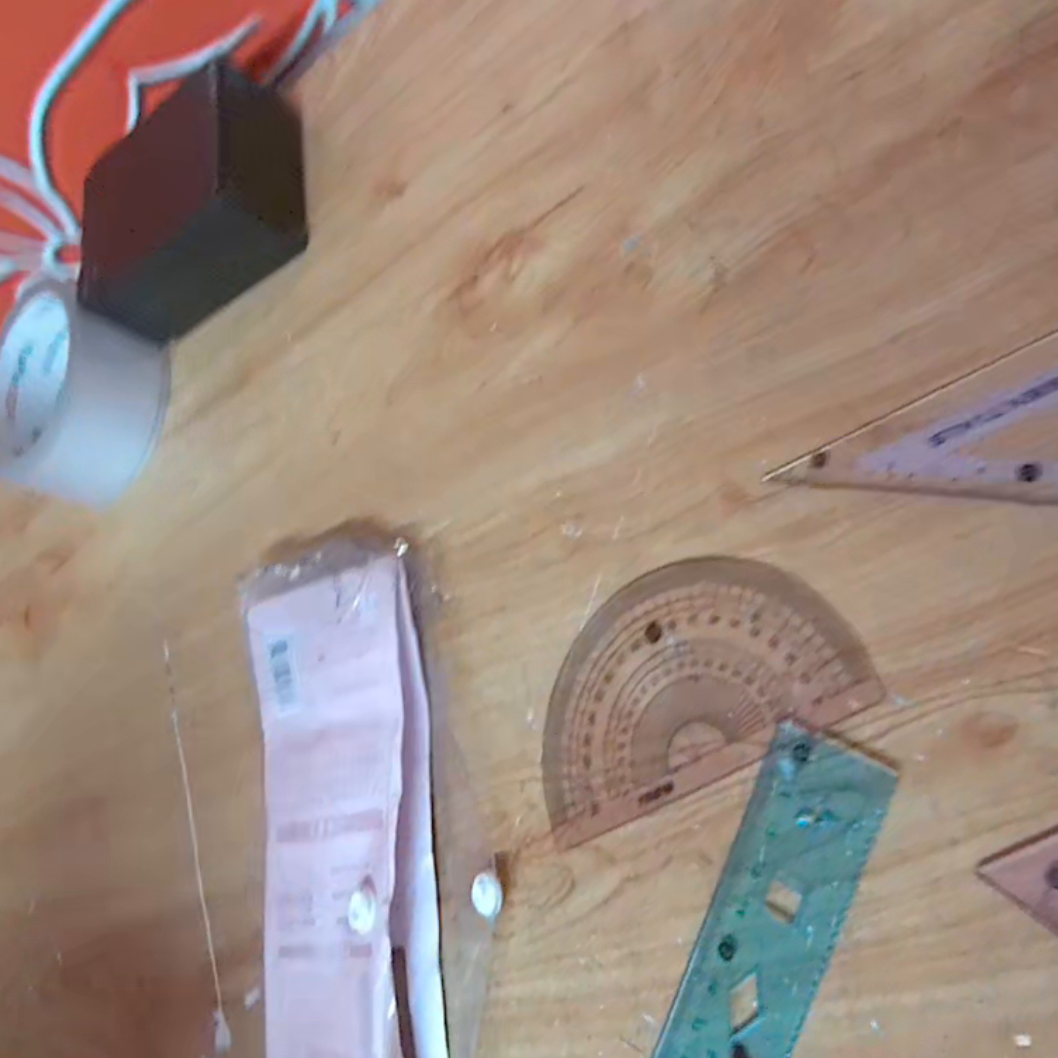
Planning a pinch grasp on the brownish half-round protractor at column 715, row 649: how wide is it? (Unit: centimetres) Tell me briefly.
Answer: The real width of the brownish half-round protractor at column 715, row 649 is roughly 5.7 centimetres.
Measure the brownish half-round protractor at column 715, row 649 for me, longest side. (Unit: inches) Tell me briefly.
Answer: The longest side of the brownish half-round protractor at column 715, row 649 is approximately 3.5 inches.
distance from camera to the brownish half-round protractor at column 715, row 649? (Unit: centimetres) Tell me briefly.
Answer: Measured from the camera, the brownish half-round protractor at column 715, row 649 is 25.5 centimetres away.
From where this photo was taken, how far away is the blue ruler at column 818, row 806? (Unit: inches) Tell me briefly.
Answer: The distance from the camera to the blue ruler at column 818, row 806 is 9.1 inches.
